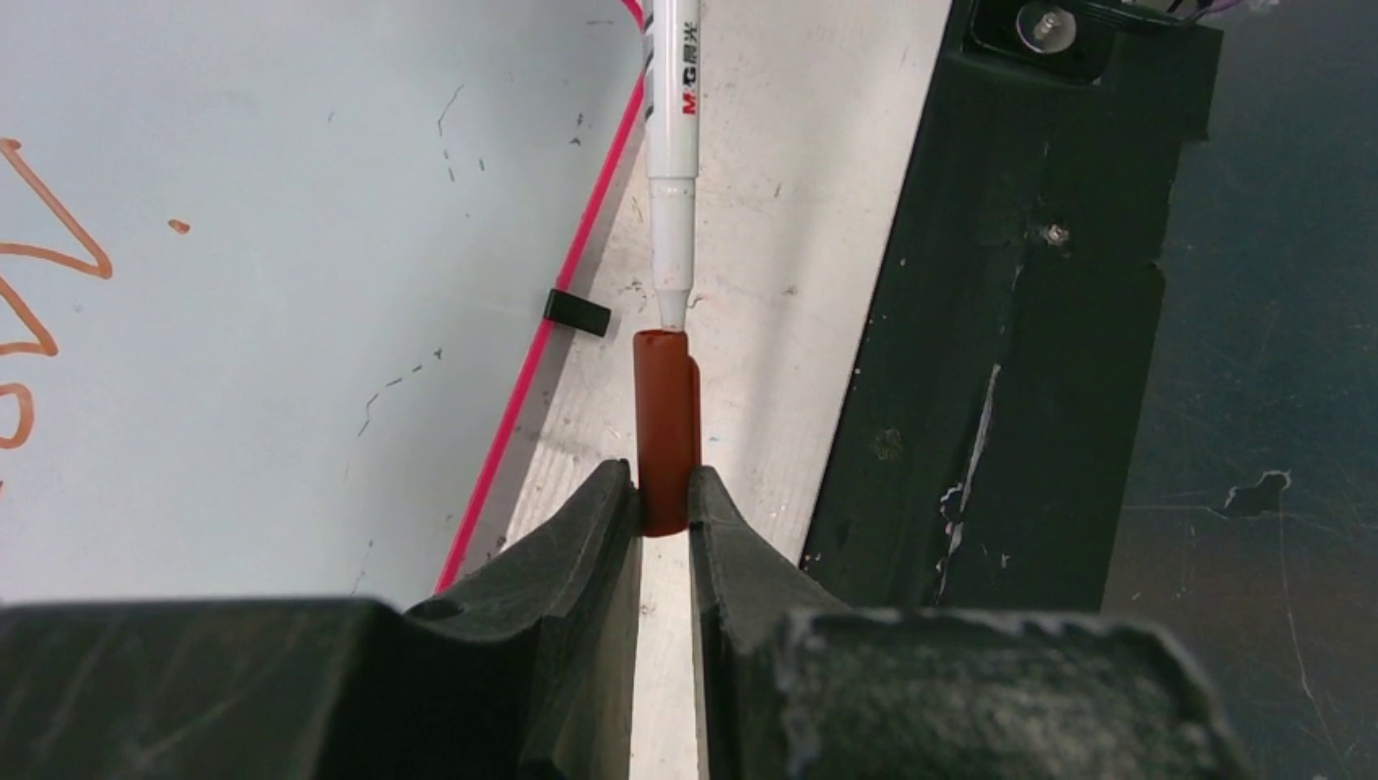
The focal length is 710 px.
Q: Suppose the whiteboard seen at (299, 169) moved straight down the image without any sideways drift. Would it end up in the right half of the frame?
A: no
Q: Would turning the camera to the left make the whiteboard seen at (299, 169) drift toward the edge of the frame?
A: no
